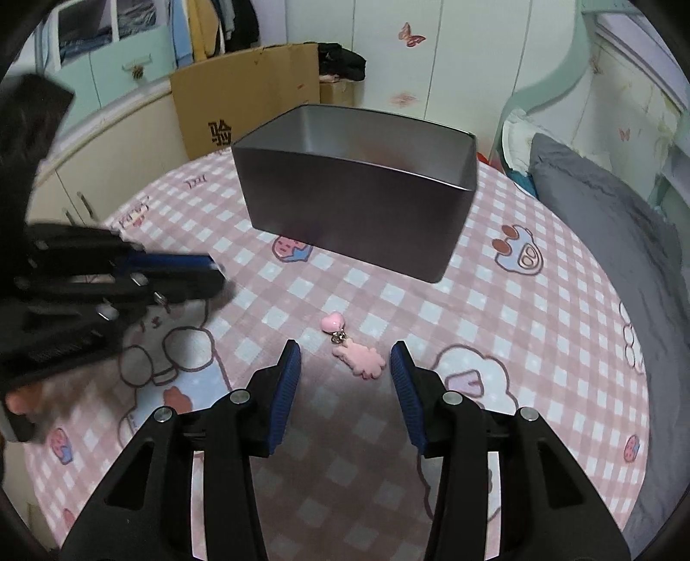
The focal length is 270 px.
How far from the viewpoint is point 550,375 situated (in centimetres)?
11.5

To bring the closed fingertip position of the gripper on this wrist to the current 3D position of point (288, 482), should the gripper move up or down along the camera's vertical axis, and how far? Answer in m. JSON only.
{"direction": "down", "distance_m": 0.050}

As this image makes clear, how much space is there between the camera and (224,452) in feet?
0.17

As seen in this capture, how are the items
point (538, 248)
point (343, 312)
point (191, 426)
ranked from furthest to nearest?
1. point (538, 248)
2. point (343, 312)
3. point (191, 426)

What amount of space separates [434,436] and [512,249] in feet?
0.55

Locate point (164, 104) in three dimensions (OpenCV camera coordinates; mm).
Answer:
(-634, -625, 621)

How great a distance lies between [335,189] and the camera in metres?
0.13

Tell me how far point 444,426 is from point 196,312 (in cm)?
14.1

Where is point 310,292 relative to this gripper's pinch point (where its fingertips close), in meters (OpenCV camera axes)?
(-0.020, -0.030, 0.022)

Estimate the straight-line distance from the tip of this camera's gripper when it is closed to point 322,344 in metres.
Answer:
0.01

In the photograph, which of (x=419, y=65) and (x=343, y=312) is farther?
(x=419, y=65)

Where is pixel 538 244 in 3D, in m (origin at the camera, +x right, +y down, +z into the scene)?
(0.166, -0.031, 0.183)

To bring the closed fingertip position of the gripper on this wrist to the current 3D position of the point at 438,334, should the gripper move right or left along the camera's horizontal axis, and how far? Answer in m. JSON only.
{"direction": "right", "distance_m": 0.049}

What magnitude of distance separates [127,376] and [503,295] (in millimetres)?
237

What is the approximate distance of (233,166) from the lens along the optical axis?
0.25 meters

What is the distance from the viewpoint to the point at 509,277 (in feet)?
0.52

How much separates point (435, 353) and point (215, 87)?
0.88 meters

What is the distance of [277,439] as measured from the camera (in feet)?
0.22

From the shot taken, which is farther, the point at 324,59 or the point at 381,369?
the point at 324,59

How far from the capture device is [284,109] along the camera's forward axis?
2.174 feet

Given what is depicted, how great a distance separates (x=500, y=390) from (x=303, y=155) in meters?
0.16

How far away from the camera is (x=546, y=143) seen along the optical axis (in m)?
0.73

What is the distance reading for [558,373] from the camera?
0.378ft

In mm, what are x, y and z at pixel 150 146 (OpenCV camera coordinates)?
(-674, -472, 659)

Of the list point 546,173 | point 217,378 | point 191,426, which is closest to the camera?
point 191,426

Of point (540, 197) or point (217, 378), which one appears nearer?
point (217, 378)

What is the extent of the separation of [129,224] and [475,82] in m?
1.36
